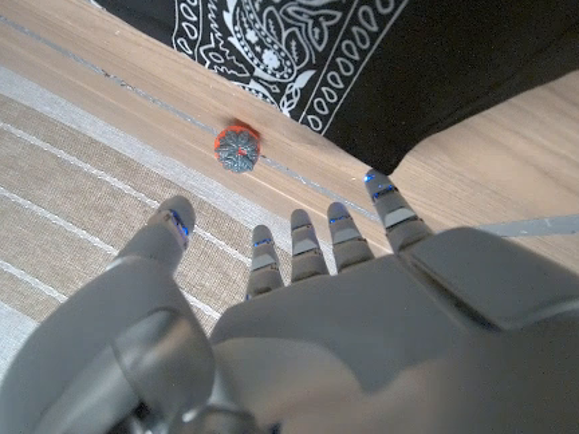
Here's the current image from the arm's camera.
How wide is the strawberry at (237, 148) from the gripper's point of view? around 0.041 m
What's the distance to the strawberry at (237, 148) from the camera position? around 0.266 m
